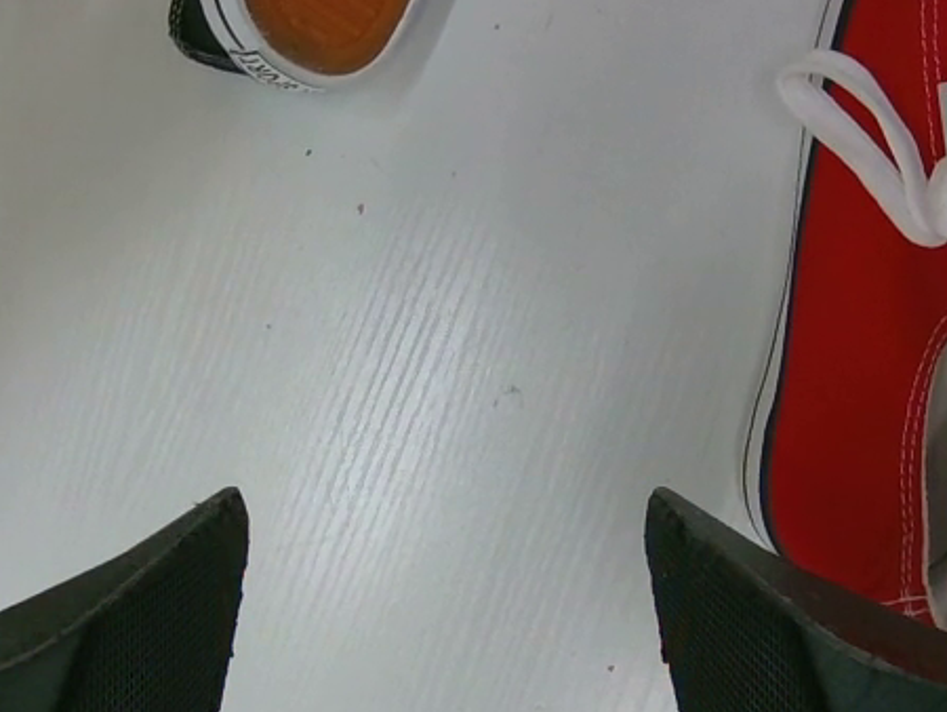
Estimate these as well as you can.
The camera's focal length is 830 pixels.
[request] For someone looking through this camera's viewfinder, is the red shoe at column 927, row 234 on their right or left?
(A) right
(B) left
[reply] A
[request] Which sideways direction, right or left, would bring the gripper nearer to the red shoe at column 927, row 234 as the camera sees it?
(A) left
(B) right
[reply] B
